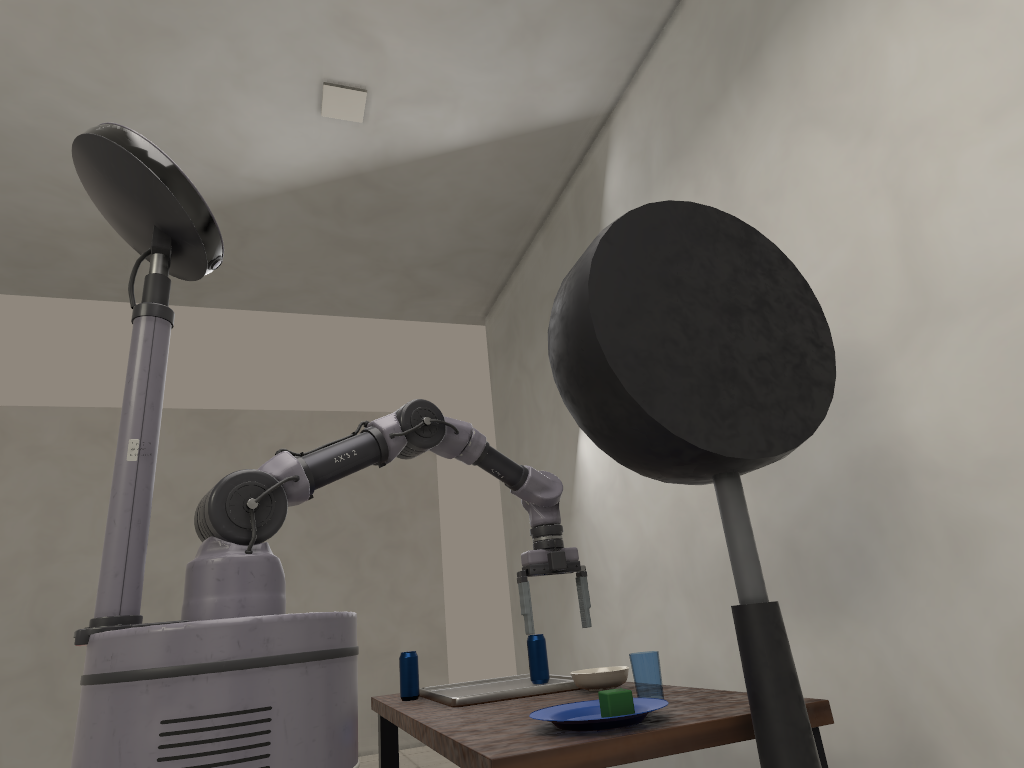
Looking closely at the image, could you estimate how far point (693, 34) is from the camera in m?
2.353

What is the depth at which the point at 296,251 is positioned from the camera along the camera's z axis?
374.1 centimetres

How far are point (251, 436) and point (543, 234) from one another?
12.437ft

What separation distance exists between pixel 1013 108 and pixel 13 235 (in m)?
4.241

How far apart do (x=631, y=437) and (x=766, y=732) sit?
52.1 centimetres

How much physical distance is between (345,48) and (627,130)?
1232 millimetres

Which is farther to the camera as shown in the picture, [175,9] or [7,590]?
[7,590]

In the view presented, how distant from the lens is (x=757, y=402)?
1.178m

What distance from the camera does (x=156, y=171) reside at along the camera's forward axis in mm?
937

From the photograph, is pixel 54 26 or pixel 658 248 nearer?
pixel 658 248

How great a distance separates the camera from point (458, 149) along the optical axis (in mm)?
3080

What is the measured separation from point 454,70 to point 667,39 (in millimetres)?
877

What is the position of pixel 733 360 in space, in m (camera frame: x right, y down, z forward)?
(0.423, -0.045, 1.198)

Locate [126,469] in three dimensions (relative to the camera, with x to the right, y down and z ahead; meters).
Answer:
(-0.536, 0.119, 0.873)

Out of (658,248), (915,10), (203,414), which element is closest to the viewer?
(658,248)

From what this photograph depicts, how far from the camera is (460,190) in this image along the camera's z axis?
11.049 ft

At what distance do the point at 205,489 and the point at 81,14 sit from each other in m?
4.313

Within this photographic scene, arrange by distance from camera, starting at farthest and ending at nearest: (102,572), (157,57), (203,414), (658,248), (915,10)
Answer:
(203,414) > (157,57) > (915,10) > (658,248) > (102,572)

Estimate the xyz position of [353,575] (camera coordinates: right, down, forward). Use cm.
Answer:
(-147.4, 178.0, 583.9)

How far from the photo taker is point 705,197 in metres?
2.253

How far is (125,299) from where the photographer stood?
405.0cm

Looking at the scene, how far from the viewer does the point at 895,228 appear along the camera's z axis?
1.537m

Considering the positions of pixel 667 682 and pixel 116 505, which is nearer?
pixel 116 505
